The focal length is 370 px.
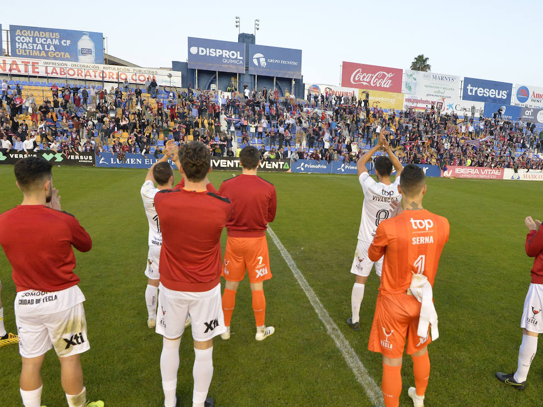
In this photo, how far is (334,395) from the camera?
372 cm

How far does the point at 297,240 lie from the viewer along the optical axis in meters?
9.80

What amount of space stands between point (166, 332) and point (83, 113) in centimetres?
3349

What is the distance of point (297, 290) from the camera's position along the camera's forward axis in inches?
257

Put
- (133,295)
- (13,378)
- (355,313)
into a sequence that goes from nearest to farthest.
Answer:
(13,378) → (355,313) → (133,295)

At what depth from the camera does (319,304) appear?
5.96 meters

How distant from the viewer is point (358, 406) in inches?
140

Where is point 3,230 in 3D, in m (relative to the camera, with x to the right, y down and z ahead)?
(-2.00, 0.21, 2.94)

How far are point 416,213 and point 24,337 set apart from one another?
339 cm

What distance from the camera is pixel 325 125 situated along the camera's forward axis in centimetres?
3681

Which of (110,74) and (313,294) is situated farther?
(110,74)

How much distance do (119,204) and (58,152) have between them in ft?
49.9

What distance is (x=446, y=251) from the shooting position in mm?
9082

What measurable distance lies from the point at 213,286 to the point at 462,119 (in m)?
49.2

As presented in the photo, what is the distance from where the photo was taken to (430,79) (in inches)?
1829

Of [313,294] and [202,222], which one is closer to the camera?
[202,222]

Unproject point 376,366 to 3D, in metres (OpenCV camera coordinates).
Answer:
(1.23, 1.90, 4.23)

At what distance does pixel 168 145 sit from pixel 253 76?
4001 cm

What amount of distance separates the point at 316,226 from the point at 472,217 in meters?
6.35

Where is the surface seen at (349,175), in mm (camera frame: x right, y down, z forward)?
(6344, -2295, 30092)

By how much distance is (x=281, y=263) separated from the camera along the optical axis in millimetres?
7996

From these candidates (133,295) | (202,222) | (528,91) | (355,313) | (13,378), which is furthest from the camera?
(528,91)
